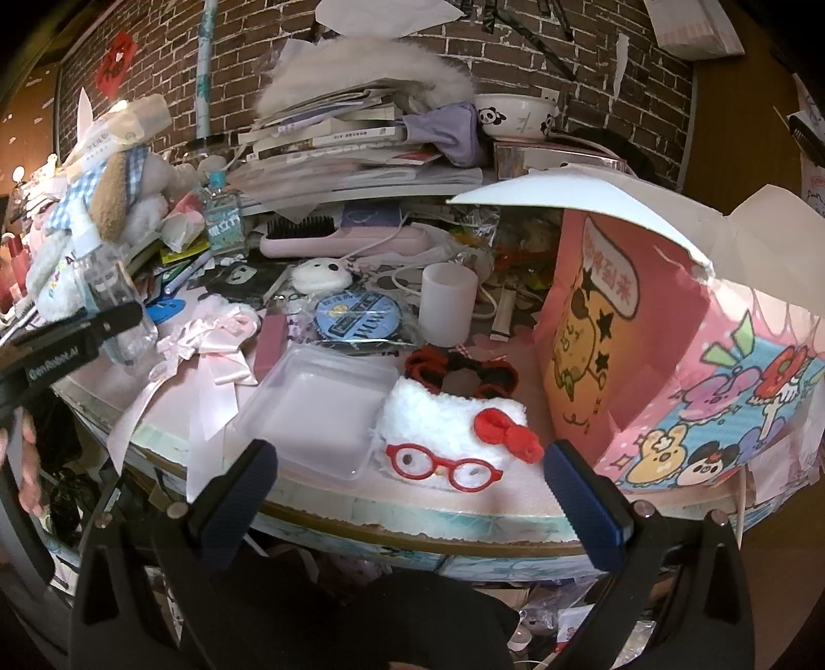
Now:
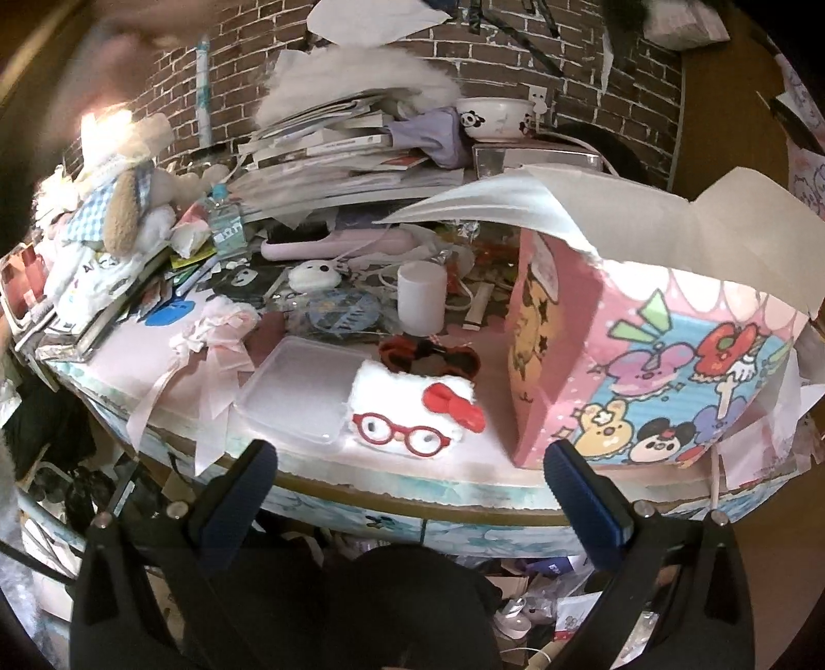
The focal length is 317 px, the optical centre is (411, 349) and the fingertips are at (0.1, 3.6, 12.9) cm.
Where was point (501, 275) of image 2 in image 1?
[522, 282]
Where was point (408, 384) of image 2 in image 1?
[455, 410]
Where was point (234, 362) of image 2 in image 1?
[230, 372]
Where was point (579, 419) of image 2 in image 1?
[641, 446]
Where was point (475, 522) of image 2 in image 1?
[517, 557]
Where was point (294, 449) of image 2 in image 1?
[311, 483]
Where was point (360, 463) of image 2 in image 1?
[386, 498]
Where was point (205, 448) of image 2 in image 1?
[198, 474]
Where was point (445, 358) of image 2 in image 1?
[480, 374]
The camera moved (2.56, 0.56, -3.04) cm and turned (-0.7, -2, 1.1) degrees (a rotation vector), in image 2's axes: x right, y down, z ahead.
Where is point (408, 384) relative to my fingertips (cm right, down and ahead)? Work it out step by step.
In image 1: (455, 410)
Lens distortion: small
With the camera's turn undone = (455, 410) rotated by (0.7, 2, -1.1) degrees = (467, 405)
Shift in x = 467 - 408 = 59 px
Pixels from centre = 467 - 411 = 56 px
Depth = (focal length * move right - pixels from centre * move ahead) / shift = (317 * 2.56 - 56 * (-3.04)) / 59 = (811.52 - (-170.24)) / 59 = 981.76 / 59 = 16.6 cm
Right of the camera = (x - centre x) * depth / focal length = (408 - 411) * 16.6 / 317 = -0.2 cm
Down from the camera = (y - centre y) * depth / focal length = (384 - 349) * 16.6 / 317 = 1.8 cm
From the fingertips = (right, down, depth) - fingertips = (-0.2, 1.8, 16.6) - (0.1, 3.6, 12.9) = (-0.3, -1.8, 3.7) cm
Is that point where the fingertips would close? no
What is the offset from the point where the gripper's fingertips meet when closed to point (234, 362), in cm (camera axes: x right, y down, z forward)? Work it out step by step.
In image 1: (230, 372)
Lens distortion: too large to triangulate
Depth ≈ 21.7 cm
Right of the camera ≈ -13.7 cm
Down from the camera ≈ 1.0 cm
From the fingertips = (right, down, depth) - fingertips = (-13.7, 1.0, 21.7) - (0.1, 3.6, 12.9) = (-13.8, -2.6, 8.8) cm
Is that point where the fingertips would close? no
